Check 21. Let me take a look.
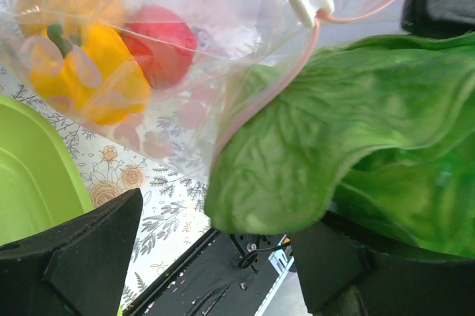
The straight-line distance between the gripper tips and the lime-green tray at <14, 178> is twenty-two centimetres.
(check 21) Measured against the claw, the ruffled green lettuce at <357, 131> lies right.
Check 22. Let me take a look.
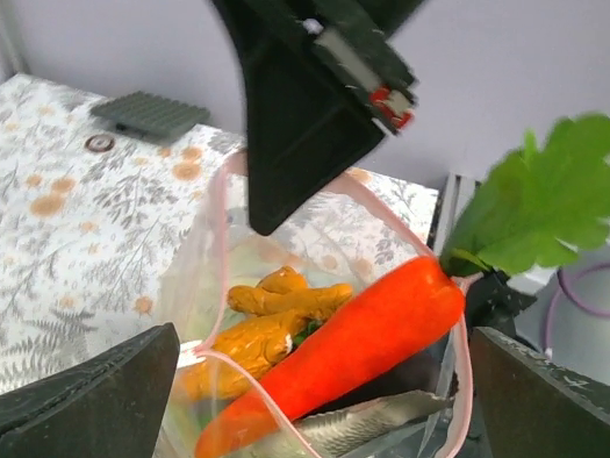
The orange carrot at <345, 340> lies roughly nine centimetres from the fingertips.
